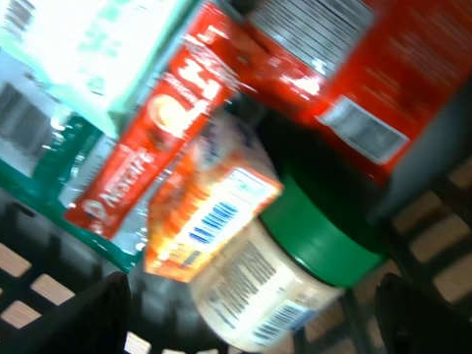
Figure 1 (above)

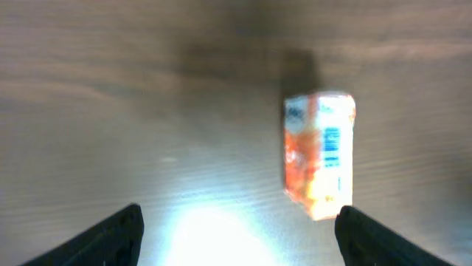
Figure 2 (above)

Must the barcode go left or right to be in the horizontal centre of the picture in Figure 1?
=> Left.
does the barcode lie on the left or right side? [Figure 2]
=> Right.
